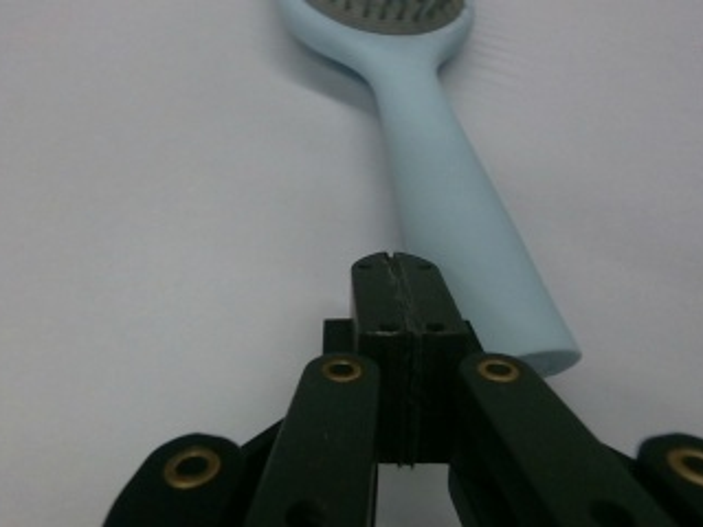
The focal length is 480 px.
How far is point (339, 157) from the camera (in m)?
0.152
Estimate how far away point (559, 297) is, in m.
0.130
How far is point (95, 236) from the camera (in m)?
0.134
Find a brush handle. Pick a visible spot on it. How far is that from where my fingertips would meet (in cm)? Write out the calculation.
Where the fingertips would meet: at (386, 290), depth ≈ 11.2 cm
Brush handle: at (458, 227), depth ≈ 9.7 cm
Forward = object depth − fingertip depth = 9.7 − 11.2 = -1.5 cm
Right of the fingertips ≈ 1.4 cm
Down from the fingertips ≈ -1.4 cm
Total distance = √(forward² + right² + down²) = √((-1.5)² + 1.4² + (-1.4)²) = 2.5 cm
